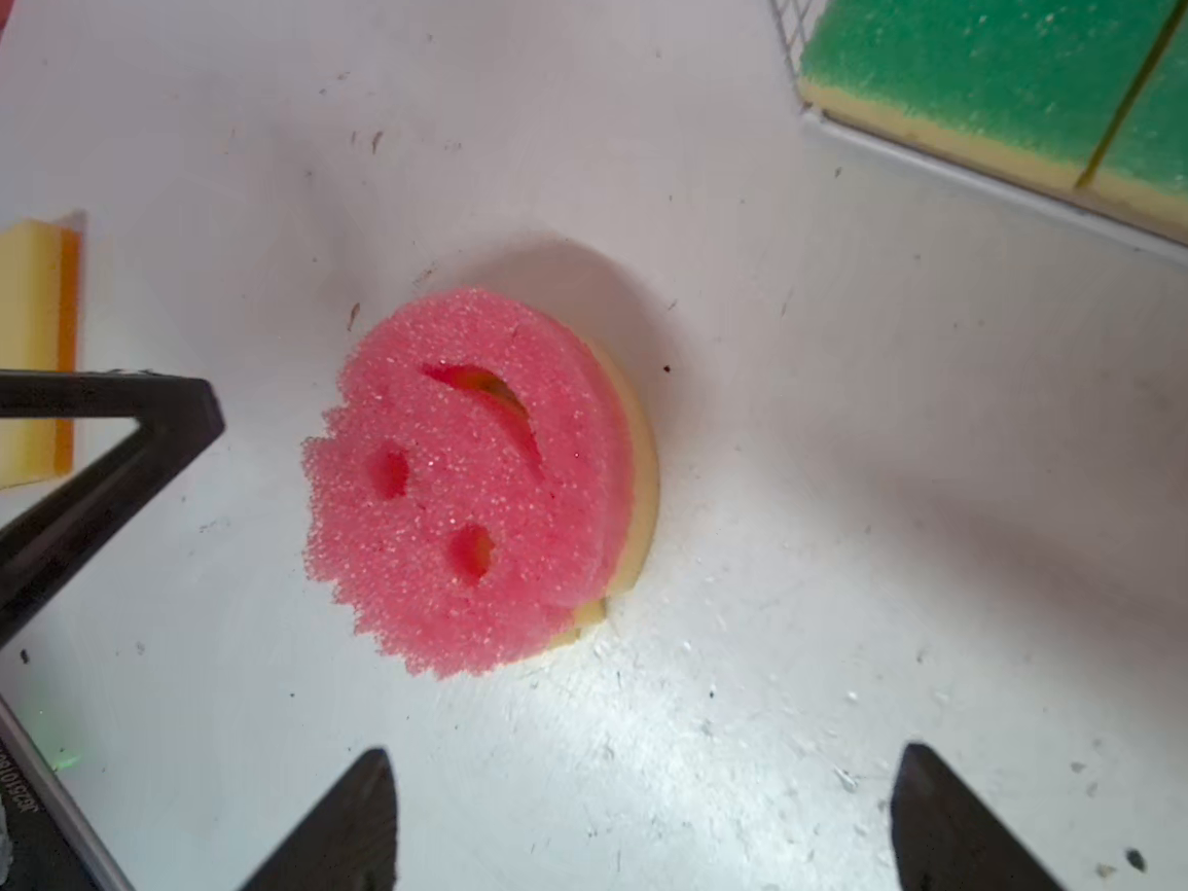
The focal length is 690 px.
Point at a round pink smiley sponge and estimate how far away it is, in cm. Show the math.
Location: (483, 467)
Edges: (378, 641), (580, 338)
Span in the image = √((580 − 378)² + (641 − 338)²) = 364 px
True span ≈ 10.1 cm
Depth = focal length × true span ÷ span in the image = 690 × 10.1 ÷ 364 = 19.1 cm
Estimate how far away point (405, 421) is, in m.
0.204
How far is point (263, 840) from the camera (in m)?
0.255
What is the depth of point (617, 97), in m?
0.229
